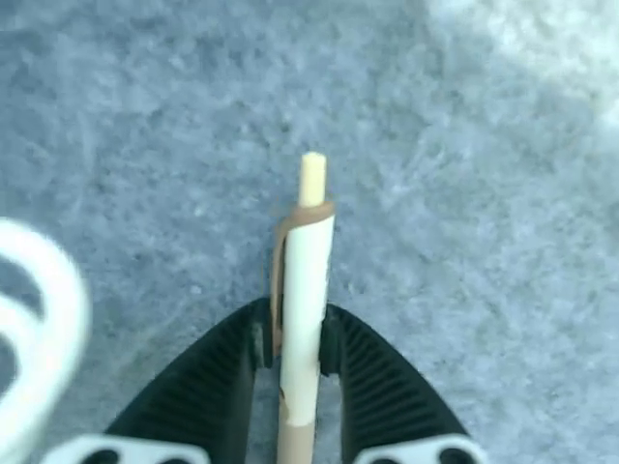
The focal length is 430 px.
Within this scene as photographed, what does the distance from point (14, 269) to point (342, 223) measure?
0.09 m

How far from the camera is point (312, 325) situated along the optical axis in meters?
0.11

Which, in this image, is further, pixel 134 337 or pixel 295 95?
pixel 134 337

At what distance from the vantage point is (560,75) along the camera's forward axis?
0.305 ft

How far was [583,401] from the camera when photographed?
0.13m

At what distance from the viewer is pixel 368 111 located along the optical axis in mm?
97

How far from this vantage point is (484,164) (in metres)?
0.10

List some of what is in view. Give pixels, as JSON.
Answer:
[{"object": "tan clip", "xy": [278, 280]}]

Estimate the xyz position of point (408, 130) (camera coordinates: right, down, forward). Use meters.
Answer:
(0.020, -0.023, 0.099)

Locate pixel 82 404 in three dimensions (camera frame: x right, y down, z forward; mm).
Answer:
(-77, 56, 141)

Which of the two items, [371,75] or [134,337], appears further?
[134,337]

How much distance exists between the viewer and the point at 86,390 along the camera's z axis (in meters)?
0.14

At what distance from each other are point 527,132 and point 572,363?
0.233ft

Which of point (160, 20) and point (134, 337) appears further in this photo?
point (134, 337)

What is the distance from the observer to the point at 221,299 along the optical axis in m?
0.12

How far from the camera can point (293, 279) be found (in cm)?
11.0

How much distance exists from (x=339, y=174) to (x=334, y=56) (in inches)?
1.03

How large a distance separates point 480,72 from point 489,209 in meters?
0.03
